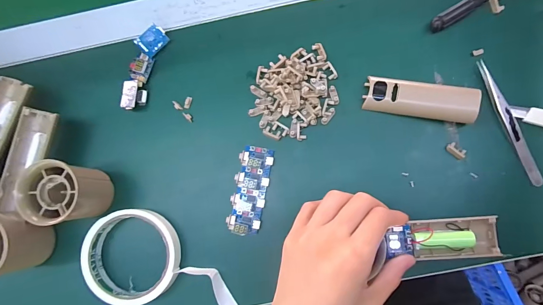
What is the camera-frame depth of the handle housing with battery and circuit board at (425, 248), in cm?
25.4
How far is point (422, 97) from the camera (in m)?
0.28
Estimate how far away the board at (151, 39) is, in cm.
31.0
